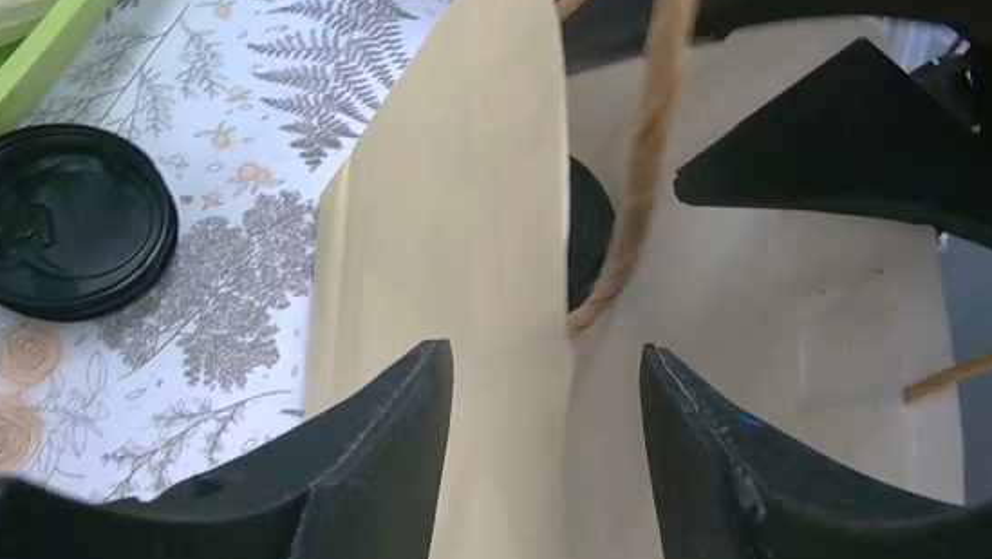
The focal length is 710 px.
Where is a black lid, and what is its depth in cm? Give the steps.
Position in the image: (82, 208)
Edge pixels: (83, 127), (83, 319)
Span in pixels = 319 - 127 = 192 px
Real span ≈ 9.4 cm
Distance = focal length · real span / span in pixels = 710 · 9.4 / 192 = 34.8 cm
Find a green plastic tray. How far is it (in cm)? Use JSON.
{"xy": [26, 69], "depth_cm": 30.0}
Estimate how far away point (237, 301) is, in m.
0.381
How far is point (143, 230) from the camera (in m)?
0.343
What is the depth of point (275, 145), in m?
0.417
